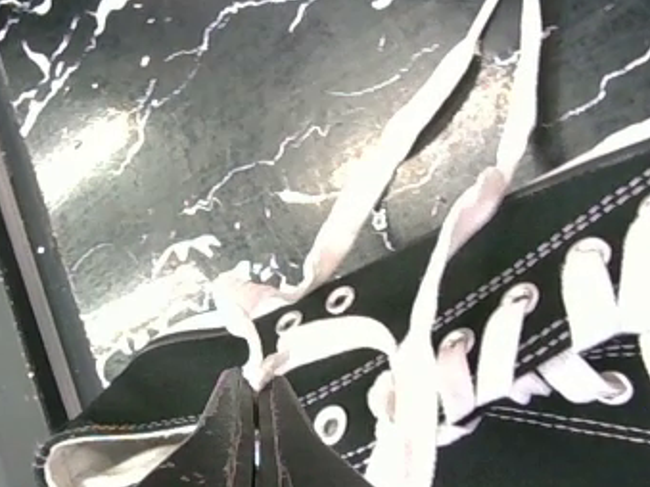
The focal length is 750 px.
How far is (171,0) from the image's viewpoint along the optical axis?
28.5cm

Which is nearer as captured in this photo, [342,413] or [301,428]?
[301,428]

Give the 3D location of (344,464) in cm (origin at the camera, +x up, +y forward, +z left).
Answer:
(-2.8, 9.4, -0.2)

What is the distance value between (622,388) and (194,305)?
0.163 m

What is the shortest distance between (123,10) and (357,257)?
14.3 centimetres

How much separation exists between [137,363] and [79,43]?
148 mm

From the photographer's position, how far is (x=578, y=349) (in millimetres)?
156

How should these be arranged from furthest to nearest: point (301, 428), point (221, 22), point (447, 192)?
point (221, 22) → point (447, 192) → point (301, 428)

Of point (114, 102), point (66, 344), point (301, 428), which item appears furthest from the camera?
point (66, 344)

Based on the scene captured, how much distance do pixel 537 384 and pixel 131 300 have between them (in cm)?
18.6

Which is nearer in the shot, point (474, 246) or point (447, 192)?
point (474, 246)

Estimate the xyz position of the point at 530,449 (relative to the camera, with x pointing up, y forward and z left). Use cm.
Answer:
(-5.1, 18.6, -5.0)

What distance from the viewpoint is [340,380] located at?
0.182 m

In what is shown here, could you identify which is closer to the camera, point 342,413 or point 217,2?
point 342,413

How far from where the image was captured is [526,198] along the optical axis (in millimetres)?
185

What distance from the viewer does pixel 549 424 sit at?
0.597 feet

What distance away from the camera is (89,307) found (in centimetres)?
31.5

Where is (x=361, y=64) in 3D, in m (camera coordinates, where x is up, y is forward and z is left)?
(0.056, 0.243, -0.011)

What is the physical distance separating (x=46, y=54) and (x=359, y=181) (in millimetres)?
168

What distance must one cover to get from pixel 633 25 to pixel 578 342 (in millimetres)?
92

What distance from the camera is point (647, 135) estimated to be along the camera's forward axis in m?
0.175

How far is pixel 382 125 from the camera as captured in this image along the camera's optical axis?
239 millimetres

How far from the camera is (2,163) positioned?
1.139ft
